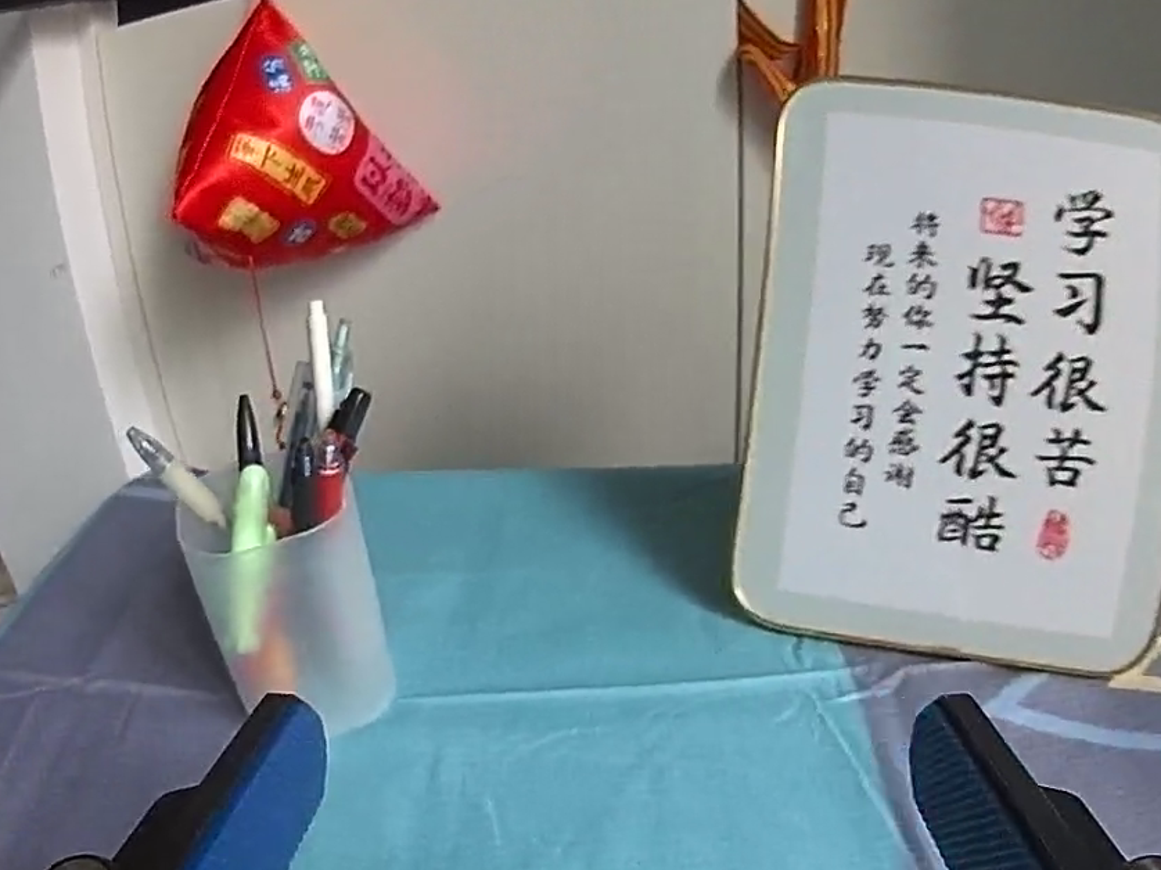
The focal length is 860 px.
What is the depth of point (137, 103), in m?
0.580
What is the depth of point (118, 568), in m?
0.414
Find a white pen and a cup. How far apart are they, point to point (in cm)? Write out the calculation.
White pen: pixel (316, 320), depth ≈ 29.5 cm
Cup: pixel (293, 614), depth ≈ 28.6 cm
Difference in the image plane ≈ 10.6 cm
Depth difference = 29.5 - 28.6 = 0.9 cm
Total distance = √(difference in the image plane² + depth difference²) = √(10.6² + 0.9²) = 10.6 cm
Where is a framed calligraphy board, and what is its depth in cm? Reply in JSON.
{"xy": [985, 276], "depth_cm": 32.4}
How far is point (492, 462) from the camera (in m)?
0.731
